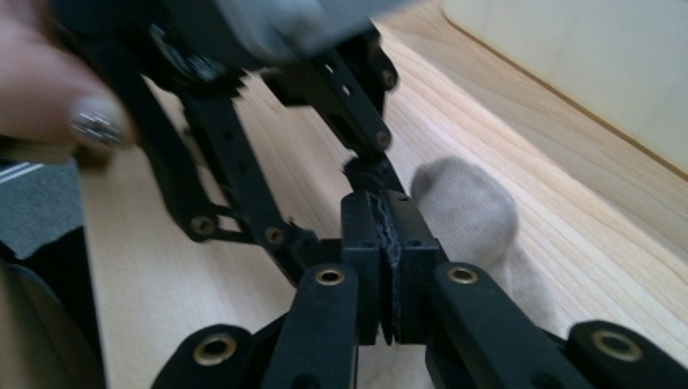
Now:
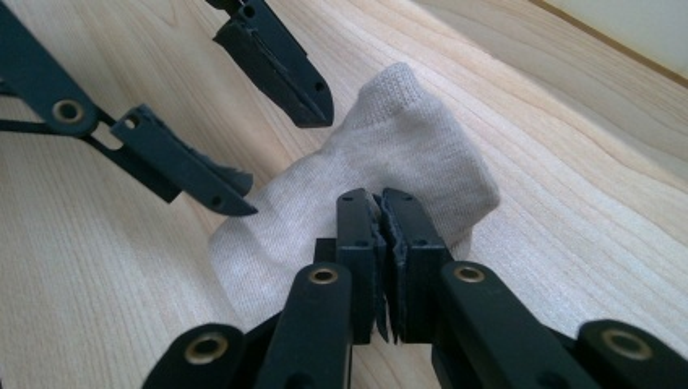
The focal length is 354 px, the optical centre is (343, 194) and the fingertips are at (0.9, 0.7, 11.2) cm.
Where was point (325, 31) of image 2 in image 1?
[413, 132]
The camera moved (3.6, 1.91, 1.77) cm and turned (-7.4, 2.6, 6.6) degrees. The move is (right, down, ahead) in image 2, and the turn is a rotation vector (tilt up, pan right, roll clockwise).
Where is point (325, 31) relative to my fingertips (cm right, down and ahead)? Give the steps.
Match in image 1: (413, 132)
Lens distortion: small
With the camera's turn undone = (413, 132) rotated by (7.4, -2.6, -6.6) degrees = (388, 77)
Disparity in x = 388 − 325 = 63 px
Pixels from centre = 388 − 343 = 45 px
Depth = (focal length × move right − pixels from centre × move ahead) ÷ disparity = (354 × 3.6 − 45 × 1.77) ÷ 63 = (1274.4 − 79.65) ÷ 63 = 1194.75 ÷ 63 = 19.0 cm
Right of the camera = (x − centre x) × depth ÷ focal length = (325 − 343) × 19.0 ÷ 354 = -1.0 cm
Down from the camera = (y − centre y) × depth ÷ focal length = (31 − 194) × 19.0 ÷ 354 = -8.7 cm
From the fingertips = (right, down, depth) − fingertips = (-1.0, -8.7, 19.0) − (0.9, 0.7, 11.2) = (-1.9, -9.4, 7.8) cm
Between the fingers? no
